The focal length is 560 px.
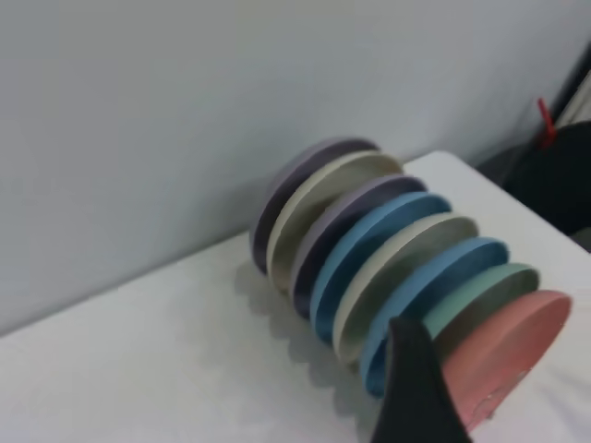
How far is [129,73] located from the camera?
474 mm

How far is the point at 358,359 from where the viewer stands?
56.6 cm

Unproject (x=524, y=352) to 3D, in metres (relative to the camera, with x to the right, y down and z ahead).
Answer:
(0.193, 0.108, 0.496)

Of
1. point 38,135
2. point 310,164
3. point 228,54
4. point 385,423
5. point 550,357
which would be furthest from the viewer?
point 550,357

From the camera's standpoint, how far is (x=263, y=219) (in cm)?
61.0

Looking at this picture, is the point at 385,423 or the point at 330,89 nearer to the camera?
the point at 385,423

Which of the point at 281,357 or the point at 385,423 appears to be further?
the point at 281,357

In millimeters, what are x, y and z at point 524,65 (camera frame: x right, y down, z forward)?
(375, -273, 960)

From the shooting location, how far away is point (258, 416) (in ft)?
1.86

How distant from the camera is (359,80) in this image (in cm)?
68.7

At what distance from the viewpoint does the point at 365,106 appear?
0.73 m

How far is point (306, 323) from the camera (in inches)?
25.88

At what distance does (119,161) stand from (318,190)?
0.643ft

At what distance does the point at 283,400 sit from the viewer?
0.58 metres

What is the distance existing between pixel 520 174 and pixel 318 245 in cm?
82.1

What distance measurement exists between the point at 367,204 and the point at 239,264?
0.705 feet

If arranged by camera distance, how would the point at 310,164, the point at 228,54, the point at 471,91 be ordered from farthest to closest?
the point at 471,91 → the point at 310,164 → the point at 228,54

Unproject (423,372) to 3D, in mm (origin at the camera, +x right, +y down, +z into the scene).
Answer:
(21, 25, 98)

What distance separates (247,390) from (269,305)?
0.11 m

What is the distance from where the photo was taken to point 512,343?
463mm

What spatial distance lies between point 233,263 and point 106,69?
306 mm

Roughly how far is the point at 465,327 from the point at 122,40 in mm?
359
